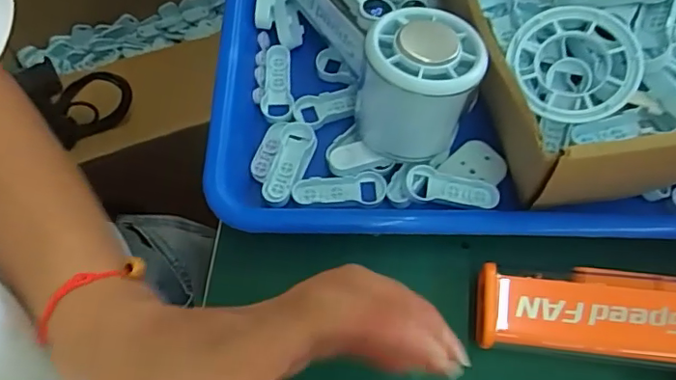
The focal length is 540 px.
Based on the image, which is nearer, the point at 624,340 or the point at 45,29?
the point at 624,340

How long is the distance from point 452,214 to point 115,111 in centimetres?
38.2

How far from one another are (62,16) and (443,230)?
723 mm

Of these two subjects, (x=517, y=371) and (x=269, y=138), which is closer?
(x=517, y=371)

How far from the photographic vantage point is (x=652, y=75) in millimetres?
241

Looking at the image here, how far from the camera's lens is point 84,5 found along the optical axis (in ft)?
2.488

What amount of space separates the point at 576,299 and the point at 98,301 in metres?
0.208

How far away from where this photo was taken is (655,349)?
23.8 cm

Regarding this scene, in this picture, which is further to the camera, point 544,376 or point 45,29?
point 45,29

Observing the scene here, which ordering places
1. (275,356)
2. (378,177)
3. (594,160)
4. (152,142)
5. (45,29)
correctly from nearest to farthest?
1. (275,356)
2. (594,160)
3. (378,177)
4. (152,142)
5. (45,29)

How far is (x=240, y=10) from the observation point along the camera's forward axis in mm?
338

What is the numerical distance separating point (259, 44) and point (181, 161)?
0.731 feet

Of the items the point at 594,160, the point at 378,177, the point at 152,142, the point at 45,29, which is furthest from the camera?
the point at 45,29

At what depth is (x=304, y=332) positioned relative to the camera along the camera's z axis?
0.560 ft

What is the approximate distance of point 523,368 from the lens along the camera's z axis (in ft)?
0.859

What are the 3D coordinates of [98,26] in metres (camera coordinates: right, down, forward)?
(-0.355, -0.243, 0.798)

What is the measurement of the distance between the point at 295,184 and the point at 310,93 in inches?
2.30

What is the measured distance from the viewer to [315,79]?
31.9 centimetres

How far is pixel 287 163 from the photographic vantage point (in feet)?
0.976

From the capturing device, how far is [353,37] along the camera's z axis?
0.923ft

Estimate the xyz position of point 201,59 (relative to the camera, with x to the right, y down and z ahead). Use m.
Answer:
(-0.160, -0.154, 0.630)

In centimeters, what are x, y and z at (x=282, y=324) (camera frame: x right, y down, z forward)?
(-1.8, 4.4, 17.4)

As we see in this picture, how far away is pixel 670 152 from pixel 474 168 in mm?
99
